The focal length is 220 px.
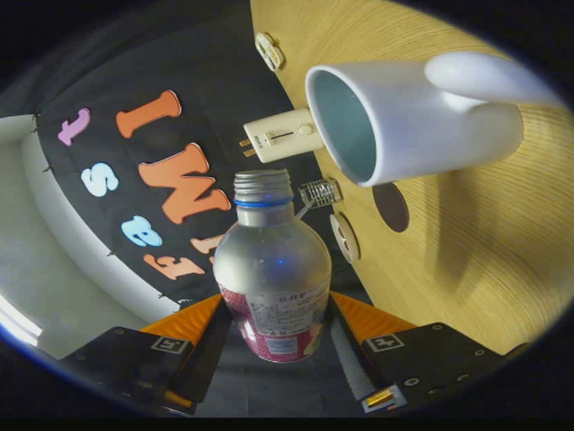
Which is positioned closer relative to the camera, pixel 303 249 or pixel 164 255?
pixel 303 249

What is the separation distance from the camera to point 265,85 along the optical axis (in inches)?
25.71

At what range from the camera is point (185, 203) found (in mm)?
895

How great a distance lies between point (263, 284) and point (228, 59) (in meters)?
0.81

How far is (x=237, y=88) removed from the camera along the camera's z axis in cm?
63.8

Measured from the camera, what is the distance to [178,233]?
1.00 m

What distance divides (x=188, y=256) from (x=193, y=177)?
54.4 centimetres

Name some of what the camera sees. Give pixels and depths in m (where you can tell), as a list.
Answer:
- bottle (272, 270): 0.096 m
- white cup (409, 126)
- worktop (477, 270)
- round dark disc (390, 207)

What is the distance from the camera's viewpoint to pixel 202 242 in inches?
42.11

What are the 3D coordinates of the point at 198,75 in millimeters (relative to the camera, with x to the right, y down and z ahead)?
(-288, -547, 570)

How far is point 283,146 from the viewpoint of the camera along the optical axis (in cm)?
49.5

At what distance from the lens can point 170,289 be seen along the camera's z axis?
1.29 metres

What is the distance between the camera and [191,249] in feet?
3.56

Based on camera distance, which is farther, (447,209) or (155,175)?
(155,175)

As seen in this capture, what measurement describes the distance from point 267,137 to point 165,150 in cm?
48.4

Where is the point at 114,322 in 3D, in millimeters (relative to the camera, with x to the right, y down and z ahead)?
(-1394, 1014, 1222)

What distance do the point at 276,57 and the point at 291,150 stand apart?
251mm

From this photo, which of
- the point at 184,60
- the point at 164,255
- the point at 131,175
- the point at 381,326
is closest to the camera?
the point at 381,326
